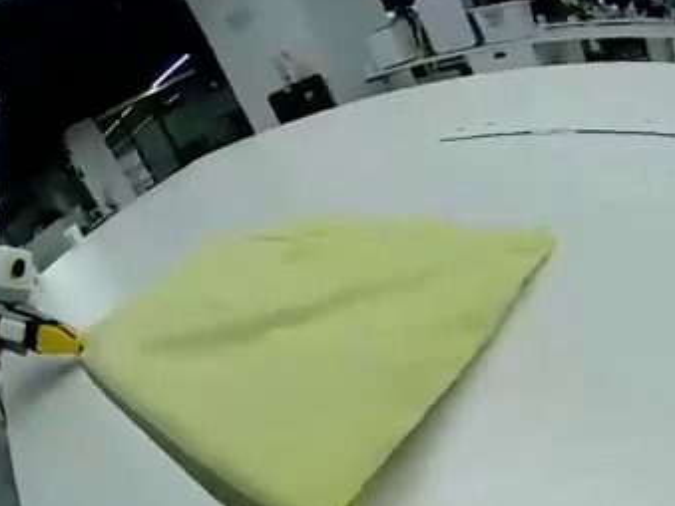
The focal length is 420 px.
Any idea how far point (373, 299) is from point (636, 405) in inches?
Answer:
Around 6.2 inches.
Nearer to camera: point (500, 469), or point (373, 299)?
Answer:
Point (500, 469).
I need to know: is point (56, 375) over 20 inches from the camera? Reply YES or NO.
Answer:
NO.
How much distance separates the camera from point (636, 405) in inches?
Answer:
Around 4.9 inches.
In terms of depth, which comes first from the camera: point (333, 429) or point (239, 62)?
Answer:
Point (333, 429).
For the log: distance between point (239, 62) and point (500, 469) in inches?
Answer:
Around 134.4 inches.
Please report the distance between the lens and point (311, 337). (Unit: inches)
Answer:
Around 9.3 inches.
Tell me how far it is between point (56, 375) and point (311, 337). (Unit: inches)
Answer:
Around 13.1 inches.
